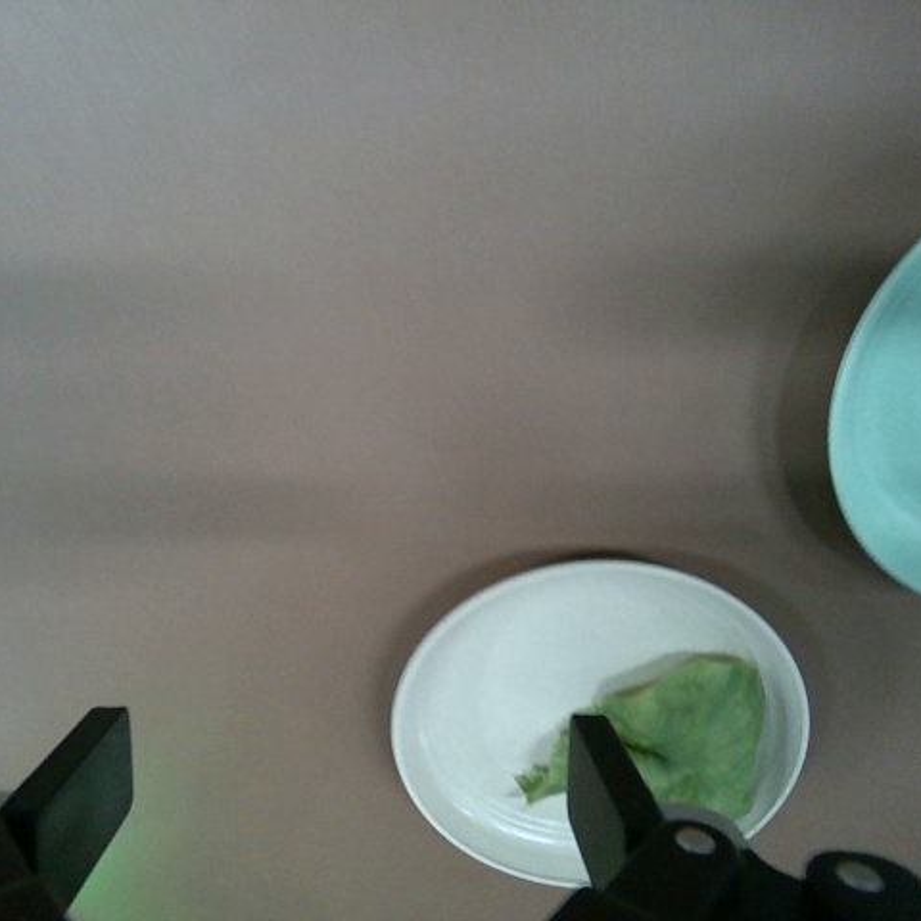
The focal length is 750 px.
### To centre the wrinkled green lettuce at x=687, y=728 in view, should the wrist camera pan right or left?
right

### Suppose the planner mirrors the frame horizontally. Which side, right or left, holds the wrinkled green lettuce at x=687, y=728?
left

